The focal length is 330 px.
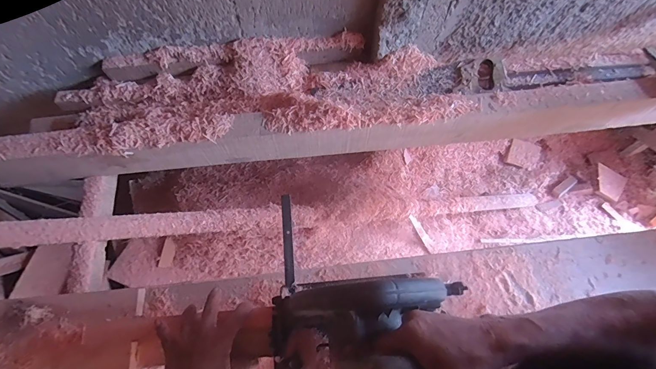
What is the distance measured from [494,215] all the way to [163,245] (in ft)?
4.138

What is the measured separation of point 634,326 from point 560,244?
382mm

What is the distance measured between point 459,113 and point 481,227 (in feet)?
2.469

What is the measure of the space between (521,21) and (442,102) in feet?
1.234

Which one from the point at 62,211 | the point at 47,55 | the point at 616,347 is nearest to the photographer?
the point at 616,347

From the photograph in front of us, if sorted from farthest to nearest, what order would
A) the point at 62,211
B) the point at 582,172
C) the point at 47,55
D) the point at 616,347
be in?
the point at 582,172 → the point at 62,211 → the point at 47,55 → the point at 616,347

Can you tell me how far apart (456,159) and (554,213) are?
0.481 metres

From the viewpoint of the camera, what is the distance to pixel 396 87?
33.42 inches

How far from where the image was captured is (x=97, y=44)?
77.4 centimetres

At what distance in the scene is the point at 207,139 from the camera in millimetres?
714

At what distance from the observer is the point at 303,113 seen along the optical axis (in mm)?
725

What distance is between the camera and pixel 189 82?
0.843 meters

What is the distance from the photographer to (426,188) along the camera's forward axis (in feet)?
4.130

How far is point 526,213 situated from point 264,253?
1.079 metres

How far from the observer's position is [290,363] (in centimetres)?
46.9

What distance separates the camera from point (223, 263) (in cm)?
114.2

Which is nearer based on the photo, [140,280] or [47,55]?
[47,55]

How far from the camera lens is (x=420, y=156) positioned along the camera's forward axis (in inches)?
48.39

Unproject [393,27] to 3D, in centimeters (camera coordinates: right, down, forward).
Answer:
(15.8, -37.9, 77.9)

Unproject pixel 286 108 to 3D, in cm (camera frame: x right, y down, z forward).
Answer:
(-9.3, -17.1, 73.4)

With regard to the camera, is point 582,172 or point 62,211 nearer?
point 62,211

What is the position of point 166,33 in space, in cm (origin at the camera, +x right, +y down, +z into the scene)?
(-38.3, -36.0, 77.1)

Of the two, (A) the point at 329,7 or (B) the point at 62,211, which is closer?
(A) the point at 329,7
